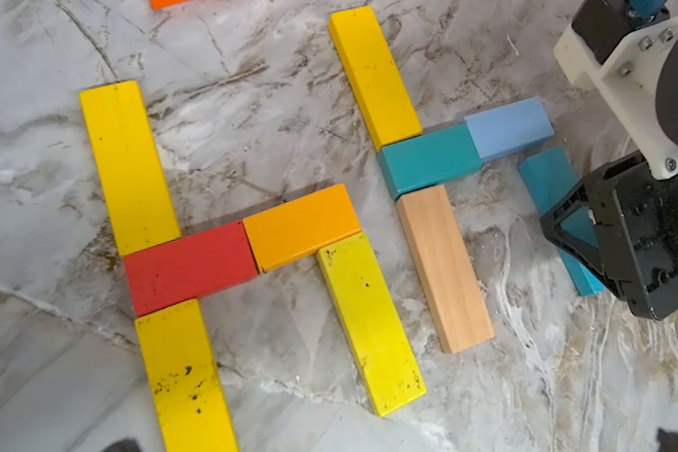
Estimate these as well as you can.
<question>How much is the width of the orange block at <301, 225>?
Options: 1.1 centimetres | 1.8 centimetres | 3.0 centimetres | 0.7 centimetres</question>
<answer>3.0 centimetres</answer>
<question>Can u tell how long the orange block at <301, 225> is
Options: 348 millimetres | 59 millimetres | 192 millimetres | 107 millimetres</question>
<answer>59 millimetres</answer>
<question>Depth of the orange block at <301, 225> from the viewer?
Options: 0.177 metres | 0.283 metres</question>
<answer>0.283 metres</answer>
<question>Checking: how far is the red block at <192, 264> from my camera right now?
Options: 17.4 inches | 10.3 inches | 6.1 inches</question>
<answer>10.3 inches</answer>
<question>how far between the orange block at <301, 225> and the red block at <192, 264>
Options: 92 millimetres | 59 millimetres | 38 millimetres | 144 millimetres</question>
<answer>59 millimetres</answer>
